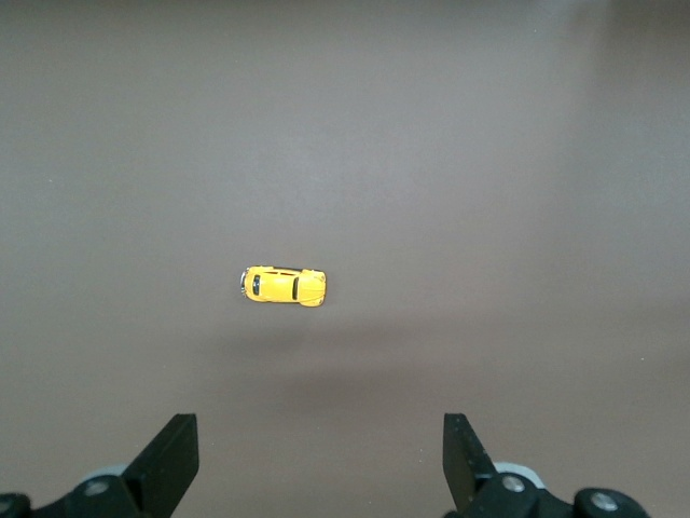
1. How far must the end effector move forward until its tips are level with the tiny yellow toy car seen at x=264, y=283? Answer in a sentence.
The approach-axis offset between the TCP and the tiny yellow toy car seen at x=264, y=283 is 36.7 cm.
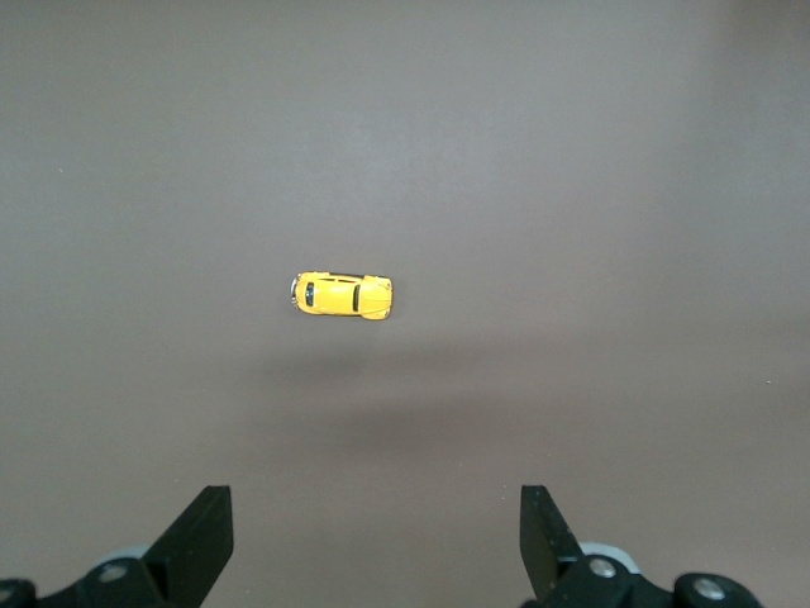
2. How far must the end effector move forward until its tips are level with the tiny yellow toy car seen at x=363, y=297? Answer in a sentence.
The approach-axis offset between the TCP and the tiny yellow toy car seen at x=363, y=297 is 36.8 cm.
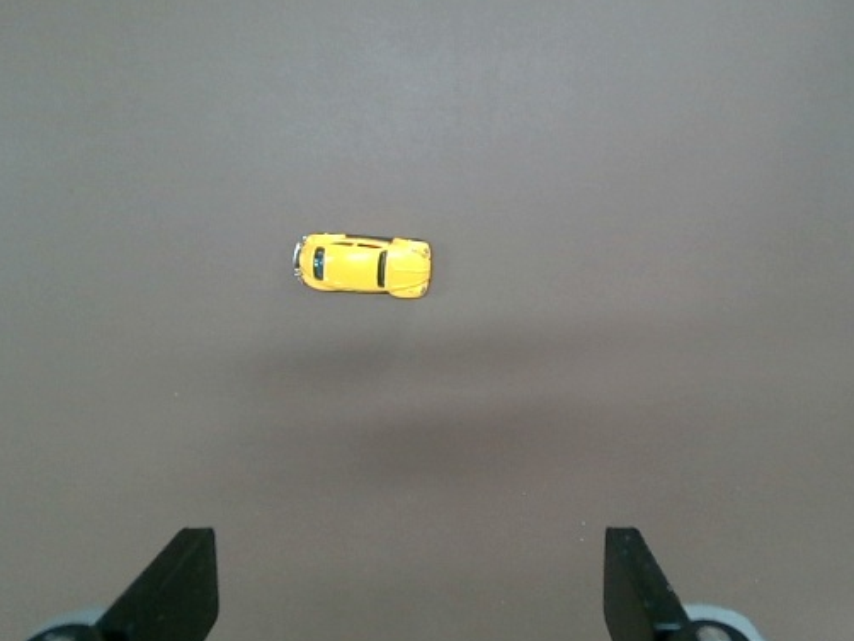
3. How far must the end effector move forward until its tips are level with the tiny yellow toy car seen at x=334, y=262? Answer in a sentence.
The approach-axis offset between the TCP and the tiny yellow toy car seen at x=334, y=262 is 35.7 cm.
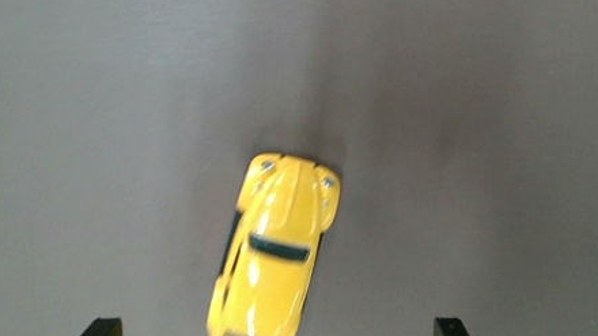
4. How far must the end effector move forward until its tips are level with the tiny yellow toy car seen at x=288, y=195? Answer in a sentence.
The approach-axis offset between the TCP and the tiny yellow toy car seen at x=288, y=195 is 8.4 cm.
